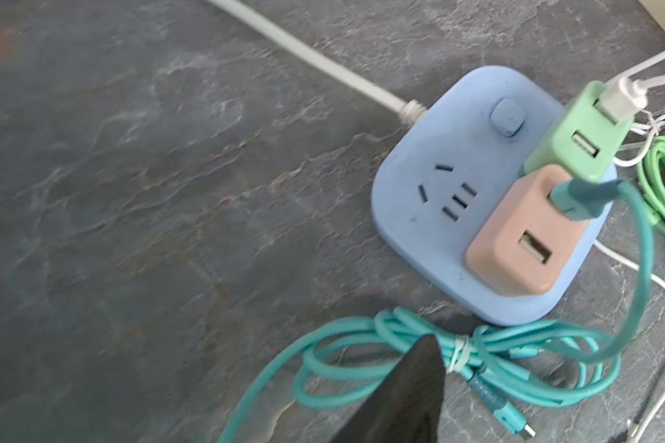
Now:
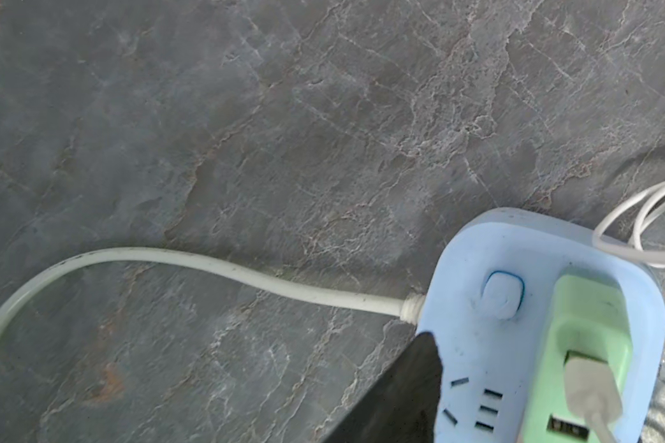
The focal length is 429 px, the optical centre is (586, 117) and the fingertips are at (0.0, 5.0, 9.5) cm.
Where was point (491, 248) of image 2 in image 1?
[509, 83]
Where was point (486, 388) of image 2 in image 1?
[464, 182]
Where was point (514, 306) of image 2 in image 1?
[515, 127]
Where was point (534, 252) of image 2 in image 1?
[540, 102]
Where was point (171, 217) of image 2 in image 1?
out of view
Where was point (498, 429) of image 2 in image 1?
[461, 220]
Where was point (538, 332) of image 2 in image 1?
[529, 152]
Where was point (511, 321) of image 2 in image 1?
[507, 139]
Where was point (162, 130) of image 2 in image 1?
out of view
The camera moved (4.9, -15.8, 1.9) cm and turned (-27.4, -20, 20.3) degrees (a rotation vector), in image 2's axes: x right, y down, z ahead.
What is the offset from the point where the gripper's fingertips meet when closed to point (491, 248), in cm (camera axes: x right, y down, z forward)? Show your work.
Match in image 1: (509, 83)
Lens distortion: small
With the camera's turn undone = (509, 83) rotated by (27.4, 20, -20.3) degrees = (611, -139)
Shift in y = -139 - 248 = -387 px
Pixels from centre = -139 - 117 = -256 px
Depth = (focal length × move down - pixels from centre × move ahead) / shift = (429 × (-15.8) - (-256) × 1.9) / (-387) = (-6778.2 - (-486.4)) / (-387) = -6291.8 / (-387) = 16.3 cm
Right of the camera ≈ -3.6 cm
Down from the camera ≈ 4.7 cm
From the fingertips = (right, down, depth) - fingertips = (-3.6, 4.7, 16.3) - (0.0, 5.0, 9.5) = (-3.6, -0.3, 6.8) cm
Between the fingers? no
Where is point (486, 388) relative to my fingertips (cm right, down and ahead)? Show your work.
Match in image 1: (464, 182)
Lens distortion: small
With the camera's turn undone = (464, 182) rotated by (27.4, 20, -20.3) degrees = (608, -13)
Shift in y = -13 - 388 = -401 px
Pixels from centre = -13 - 117 = -130 px
Depth = (focal length × move down - pixels from centre × move ahead) / shift = (429 × (-15.8) - (-130) × 1.9) / (-401) = (-6778.2 - (-247)) / (-401) = -6531.2 / (-401) = 16.3 cm
Right of the camera ≈ -3.8 cm
Down from the camera ≈ 9.7 cm
From the fingertips = (right, down, depth) - fingertips = (-3.8, 9.7, 16.3) - (0.0, 5.0, 9.5) = (-3.8, 4.7, 6.8) cm
Between the fingers? no
